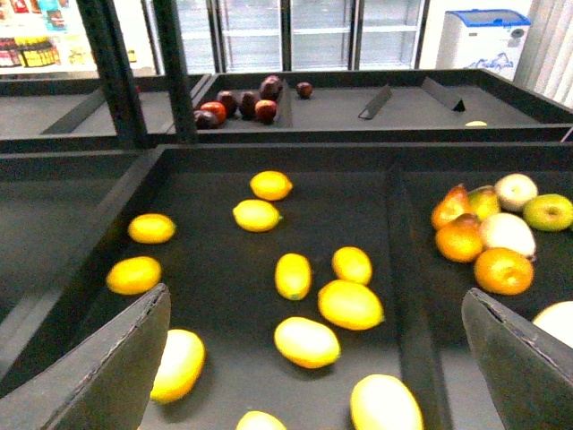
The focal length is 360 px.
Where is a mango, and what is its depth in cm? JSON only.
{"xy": [306, 340], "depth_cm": 46.2}
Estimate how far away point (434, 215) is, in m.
0.701
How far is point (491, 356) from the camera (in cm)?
8.8
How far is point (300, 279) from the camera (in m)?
0.567
